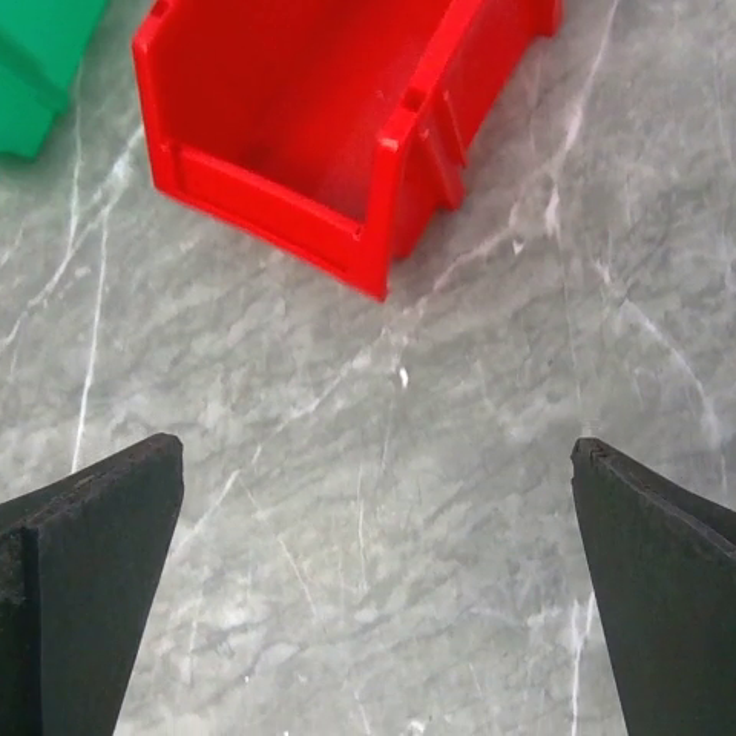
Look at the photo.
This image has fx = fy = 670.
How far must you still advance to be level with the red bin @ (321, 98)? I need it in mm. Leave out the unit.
216

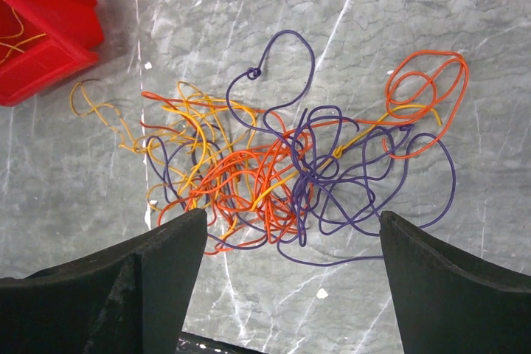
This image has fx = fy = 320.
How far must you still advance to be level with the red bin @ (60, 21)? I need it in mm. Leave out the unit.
159

